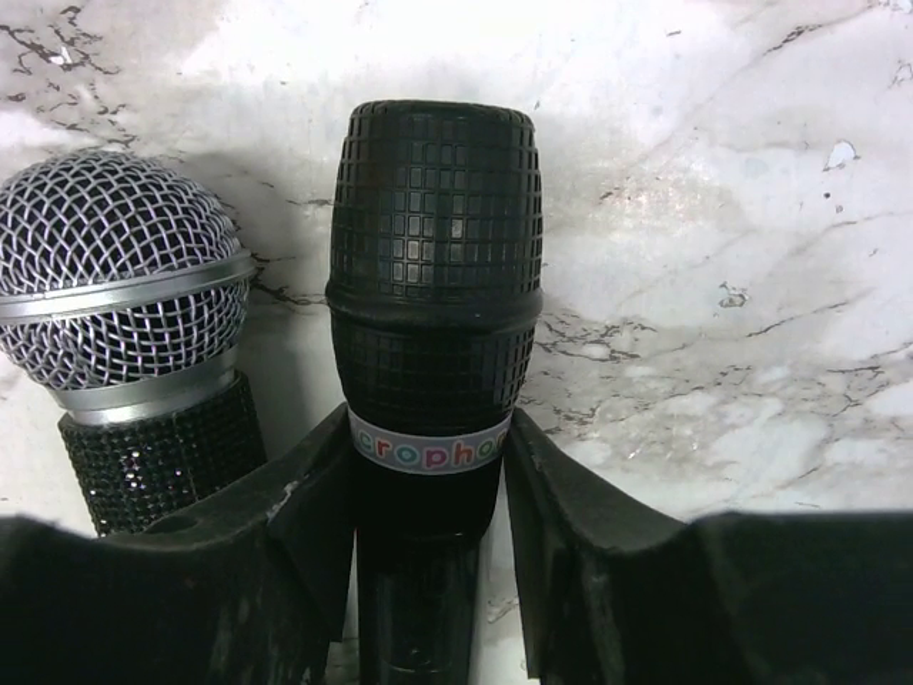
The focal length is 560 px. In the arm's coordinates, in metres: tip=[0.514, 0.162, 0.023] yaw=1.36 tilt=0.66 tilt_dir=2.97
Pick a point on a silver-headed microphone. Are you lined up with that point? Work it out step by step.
Silver-headed microphone: pixel (129, 270)
Where the gripper would land if lowered vertically: (439, 419)
Offset right in the image ≈ -0.050 m
Offset up in the image ≈ 0.043 m
Image right, in the arm's axes = (cos(yaw), sin(yaw)) = (cos(1.36), sin(1.36)) = (0.209, 0.978)
Image up, in the arm's axes = (-sin(yaw), cos(yaw)) = (-0.978, 0.209)
Move = offset right × image right + offset up × image up = -0.050 × (0.209, 0.978) + 0.043 × (-0.978, 0.209) = (-0.053, -0.040) m
New position = tip + move = (0.514, 0.162) + (-0.053, -0.040) = (0.461, 0.122) m
Distance to move = √((-0.053)² + (-0.040)²) = 0.066 m
Lined up (within 0.02 m)? 0.066 ≥ 0.02, so no
